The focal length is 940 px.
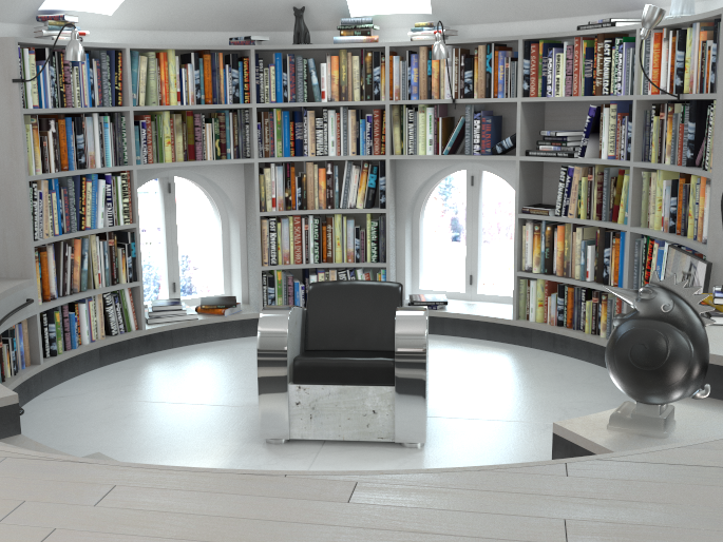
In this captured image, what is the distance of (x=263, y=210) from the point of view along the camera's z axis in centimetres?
663

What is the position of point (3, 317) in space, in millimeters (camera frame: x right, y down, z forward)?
(-1866, 244, 4775)

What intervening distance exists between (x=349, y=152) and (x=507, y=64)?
4.11ft

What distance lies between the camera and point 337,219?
6.76 m

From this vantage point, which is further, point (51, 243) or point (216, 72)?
point (216, 72)

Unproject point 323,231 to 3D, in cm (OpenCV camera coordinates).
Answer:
(-28, -29, 679)

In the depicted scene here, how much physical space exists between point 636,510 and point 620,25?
401 cm

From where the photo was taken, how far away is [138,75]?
6.06m

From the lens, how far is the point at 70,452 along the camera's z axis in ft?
14.7

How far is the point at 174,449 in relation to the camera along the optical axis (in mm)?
4536

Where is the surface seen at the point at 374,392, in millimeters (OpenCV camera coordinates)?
(60, 588, 4508)

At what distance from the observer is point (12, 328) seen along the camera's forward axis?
17.2 ft

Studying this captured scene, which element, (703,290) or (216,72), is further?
(216,72)

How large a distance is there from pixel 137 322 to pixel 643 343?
13.0ft

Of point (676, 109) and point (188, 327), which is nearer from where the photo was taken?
point (676, 109)

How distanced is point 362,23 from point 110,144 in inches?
76.4

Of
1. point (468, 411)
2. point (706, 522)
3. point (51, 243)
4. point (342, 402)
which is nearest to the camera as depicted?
point (706, 522)

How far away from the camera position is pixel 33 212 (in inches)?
211

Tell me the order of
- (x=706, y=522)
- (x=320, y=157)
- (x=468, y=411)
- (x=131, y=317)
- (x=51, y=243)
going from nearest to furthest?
1. (x=706, y=522)
2. (x=468, y=411)
3. (x=51, y=243)
4. (x=131, y=317)
5. (x=320, y=157)

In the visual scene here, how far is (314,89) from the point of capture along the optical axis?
21.6 feet

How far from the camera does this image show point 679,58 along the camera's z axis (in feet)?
16.8

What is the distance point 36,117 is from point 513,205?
2550 centimetres

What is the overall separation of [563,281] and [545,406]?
1210 mm
